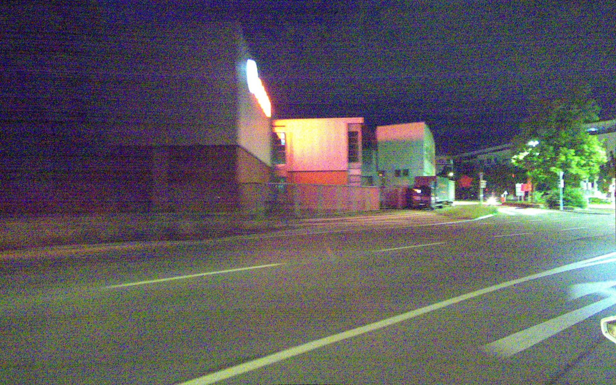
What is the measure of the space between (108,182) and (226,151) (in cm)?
738

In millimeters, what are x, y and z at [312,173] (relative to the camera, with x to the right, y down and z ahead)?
(276, -2252, 34164)

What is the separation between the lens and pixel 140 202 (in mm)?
15571

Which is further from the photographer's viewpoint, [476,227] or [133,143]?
[133,143]

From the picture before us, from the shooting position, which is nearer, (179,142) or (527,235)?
(527,235)

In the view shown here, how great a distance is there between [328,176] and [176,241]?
86.7 ft

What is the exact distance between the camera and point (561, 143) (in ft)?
129

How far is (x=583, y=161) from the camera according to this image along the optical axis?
122 ft

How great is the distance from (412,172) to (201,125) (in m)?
33.5

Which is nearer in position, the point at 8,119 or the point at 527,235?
the point at 527,235

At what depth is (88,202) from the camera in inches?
760

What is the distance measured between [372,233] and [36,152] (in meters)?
14.6

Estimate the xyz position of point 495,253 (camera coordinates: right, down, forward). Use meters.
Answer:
(4.53, 1.39, 7.73)

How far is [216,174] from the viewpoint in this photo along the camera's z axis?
19.3 m

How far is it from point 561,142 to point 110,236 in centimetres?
4828

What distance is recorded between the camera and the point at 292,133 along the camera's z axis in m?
34.1

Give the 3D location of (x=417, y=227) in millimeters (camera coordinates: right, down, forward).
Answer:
(4422, 1305, 13050)

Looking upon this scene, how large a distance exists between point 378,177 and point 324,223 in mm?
39954

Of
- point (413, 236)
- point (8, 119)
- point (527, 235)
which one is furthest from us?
point (8, 119)

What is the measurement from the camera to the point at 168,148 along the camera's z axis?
19.3 m

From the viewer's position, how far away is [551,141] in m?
40.2

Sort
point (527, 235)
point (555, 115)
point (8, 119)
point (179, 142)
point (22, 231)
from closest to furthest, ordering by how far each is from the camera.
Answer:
point (22, 231)
point (527, 235)
point (8, 119)
point (179, 142)
point (555, 115)

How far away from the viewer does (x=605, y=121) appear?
75872mm
